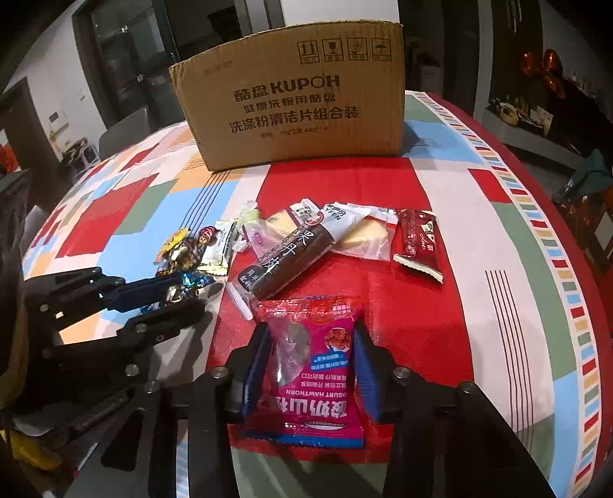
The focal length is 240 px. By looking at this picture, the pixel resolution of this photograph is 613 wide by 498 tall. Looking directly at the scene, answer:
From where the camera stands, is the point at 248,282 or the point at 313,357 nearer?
the point at 313,357

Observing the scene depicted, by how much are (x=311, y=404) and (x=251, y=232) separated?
0.410ft

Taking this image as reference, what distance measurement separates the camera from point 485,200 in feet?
0.58

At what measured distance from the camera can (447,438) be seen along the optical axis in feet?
0.18

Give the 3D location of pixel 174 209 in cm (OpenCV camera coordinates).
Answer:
(-15.5, -6.2, 23.3)

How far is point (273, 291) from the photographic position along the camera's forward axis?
14.0cm

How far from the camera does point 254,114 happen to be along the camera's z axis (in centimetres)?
20.0

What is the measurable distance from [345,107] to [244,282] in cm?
18.4

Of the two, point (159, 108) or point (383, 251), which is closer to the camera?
point (383, 251)

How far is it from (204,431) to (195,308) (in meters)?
0.10

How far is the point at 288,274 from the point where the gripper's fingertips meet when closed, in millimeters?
35

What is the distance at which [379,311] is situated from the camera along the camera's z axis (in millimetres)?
133

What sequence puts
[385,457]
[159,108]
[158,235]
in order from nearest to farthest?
1. [385,457]
2. [158,235]
3. [159,108]

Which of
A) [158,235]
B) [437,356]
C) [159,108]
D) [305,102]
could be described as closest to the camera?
[437,356]

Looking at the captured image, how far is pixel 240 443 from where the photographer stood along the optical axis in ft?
0.31

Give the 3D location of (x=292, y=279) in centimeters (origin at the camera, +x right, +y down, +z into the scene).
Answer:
(-1.1, 1.1, 15.4)

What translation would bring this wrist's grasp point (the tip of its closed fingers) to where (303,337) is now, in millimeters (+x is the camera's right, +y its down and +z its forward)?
(-4, -1, -18)

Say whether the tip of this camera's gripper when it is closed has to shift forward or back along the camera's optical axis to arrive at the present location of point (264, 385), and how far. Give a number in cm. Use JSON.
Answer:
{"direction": "back", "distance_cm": 2.6}

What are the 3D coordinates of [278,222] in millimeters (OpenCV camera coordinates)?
(-23, -30, 172)

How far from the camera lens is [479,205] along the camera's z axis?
0.17m

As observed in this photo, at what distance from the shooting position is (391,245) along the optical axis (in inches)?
6.03

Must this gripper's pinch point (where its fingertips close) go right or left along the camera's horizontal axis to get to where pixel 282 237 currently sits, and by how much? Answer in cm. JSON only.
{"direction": "left", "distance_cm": 2.1}

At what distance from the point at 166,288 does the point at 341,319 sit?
0.380 feet

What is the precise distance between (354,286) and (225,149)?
21.3 cm

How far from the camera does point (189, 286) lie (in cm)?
14.2

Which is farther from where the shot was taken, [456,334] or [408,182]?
[408,182]

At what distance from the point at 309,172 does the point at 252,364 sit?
0.655 ft
